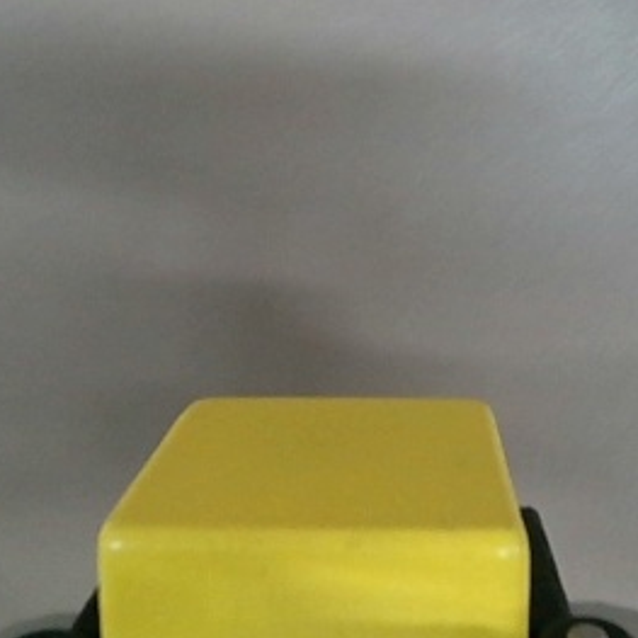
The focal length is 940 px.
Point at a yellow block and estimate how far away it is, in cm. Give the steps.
Position in the image: (314, 564)
Edges: (103, 595), (527, 595)
Size in pixels = 527 - 103 = 424 px
Real size ≈ 4.8 cm
Depth = focal length · real size / size in pixels = 940 · 4.8 / 424 = 10.6 cm
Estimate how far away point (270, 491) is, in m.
0.115
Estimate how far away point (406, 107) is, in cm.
23.4
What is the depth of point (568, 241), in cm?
23.7
